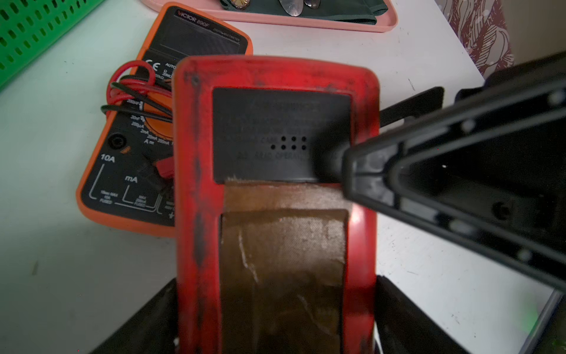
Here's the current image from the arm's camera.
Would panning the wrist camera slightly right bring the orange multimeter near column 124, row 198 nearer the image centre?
No.
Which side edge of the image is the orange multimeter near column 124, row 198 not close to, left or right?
Right.
